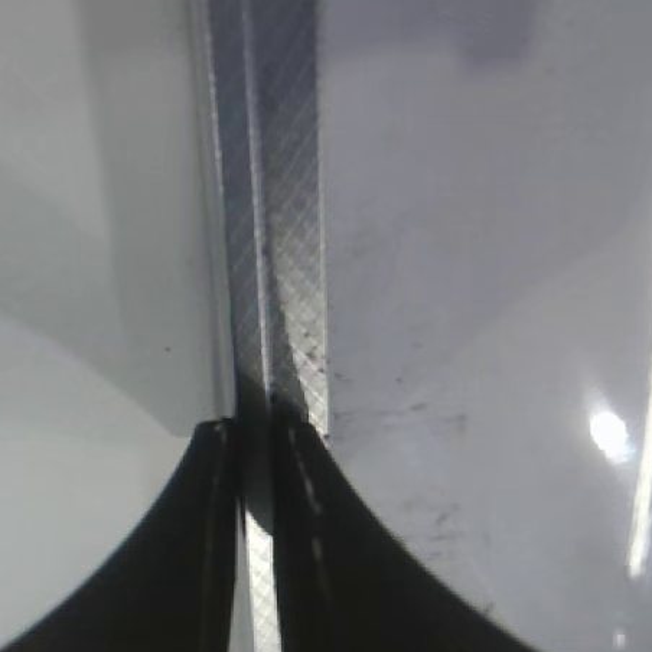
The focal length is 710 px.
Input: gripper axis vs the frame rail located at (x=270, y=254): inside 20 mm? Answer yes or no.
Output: No
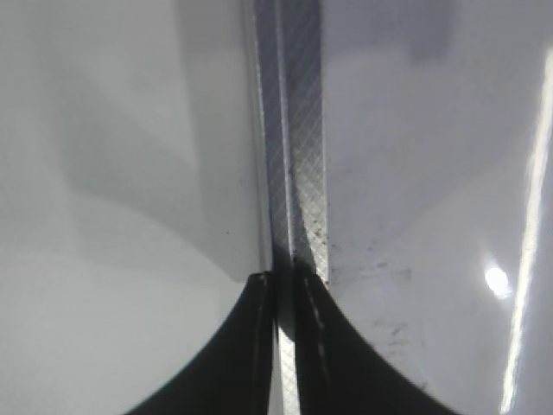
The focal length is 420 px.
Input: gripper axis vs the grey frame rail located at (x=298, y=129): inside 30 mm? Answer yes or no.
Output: No
